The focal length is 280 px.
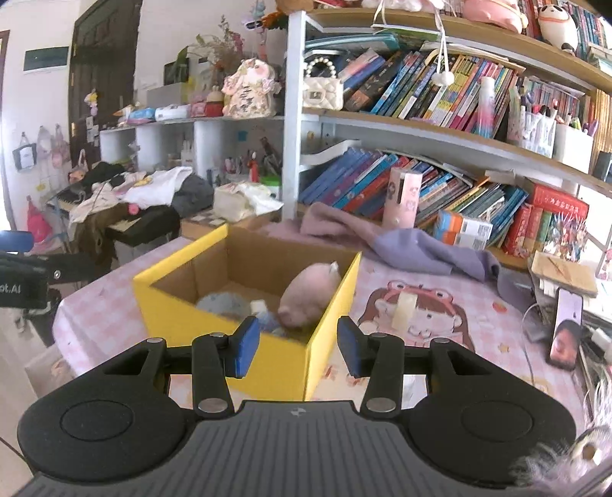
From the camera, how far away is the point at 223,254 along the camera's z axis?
1.613 feet

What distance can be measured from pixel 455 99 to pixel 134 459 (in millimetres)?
796

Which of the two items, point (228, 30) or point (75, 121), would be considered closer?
point (228, 30)

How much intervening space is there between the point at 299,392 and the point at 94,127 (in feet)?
7.34

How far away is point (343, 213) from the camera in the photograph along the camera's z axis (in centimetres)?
67.7

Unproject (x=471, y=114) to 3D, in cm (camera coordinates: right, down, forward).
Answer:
(44.0, -35.1, 55.4)

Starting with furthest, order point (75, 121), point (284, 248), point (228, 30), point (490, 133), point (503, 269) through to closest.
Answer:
point (75, 121) → point (228, 30) → point (503, 269) → point (490, 133) → point (284, 248)

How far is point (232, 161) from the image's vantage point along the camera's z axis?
1000 millimetres

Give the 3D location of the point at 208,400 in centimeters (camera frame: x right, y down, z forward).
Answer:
(-2.0, 3.4, 5.8)

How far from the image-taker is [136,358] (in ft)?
0.24

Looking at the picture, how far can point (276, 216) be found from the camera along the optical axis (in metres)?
0.84

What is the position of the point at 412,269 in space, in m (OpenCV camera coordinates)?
(0.258, 0.033, 0.599)

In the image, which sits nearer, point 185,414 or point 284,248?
point 185,414

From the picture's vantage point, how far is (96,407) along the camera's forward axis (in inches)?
1.84

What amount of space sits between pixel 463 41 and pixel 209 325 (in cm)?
82.3

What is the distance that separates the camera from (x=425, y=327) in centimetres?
43.7

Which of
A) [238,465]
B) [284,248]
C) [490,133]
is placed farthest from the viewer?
[490,133]

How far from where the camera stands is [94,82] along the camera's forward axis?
1401 millimetres

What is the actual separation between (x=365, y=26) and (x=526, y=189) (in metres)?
0.63

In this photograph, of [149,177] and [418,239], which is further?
[149,177]

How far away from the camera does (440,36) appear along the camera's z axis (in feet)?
1.44

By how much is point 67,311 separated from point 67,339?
0.240ft

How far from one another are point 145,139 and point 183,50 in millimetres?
443
